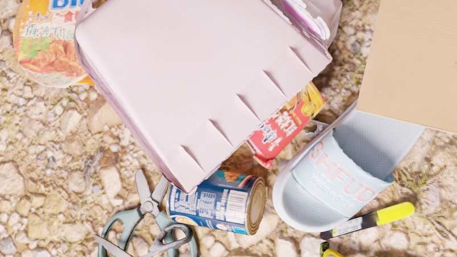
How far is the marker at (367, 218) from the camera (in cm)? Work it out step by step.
Opposite edges: (320, 235), (414, 207)
Actual size across the view ~ 12.1 cm
Apparent size = sqrt((414 - 320)**2 + (235 - 207)**2) = 98 px
Focal length ~ 520 px
Distance = focal length * actual size / apparent size = 520 * 12.1 / 98 = 64.2 cm
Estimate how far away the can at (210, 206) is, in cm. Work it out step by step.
Opposite edges: (168, 191), (264, 207)
Actual size across the view ~ 12.6 cm
Apparent size = sqrt((264 - 168)**2 + (207 - 191)**2) = 97 px
Distance = focal length * actual size / apparent size = 520 * 12.6 / 97 = 67.5 cm
